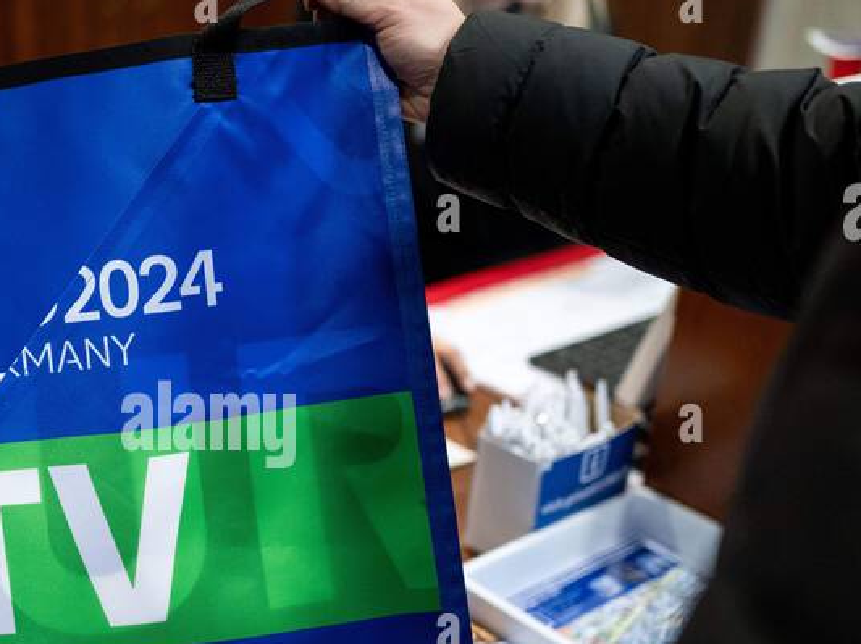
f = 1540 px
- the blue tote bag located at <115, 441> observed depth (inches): 31.6
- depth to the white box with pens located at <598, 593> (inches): 42.4
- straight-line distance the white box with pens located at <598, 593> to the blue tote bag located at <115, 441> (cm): 43.4
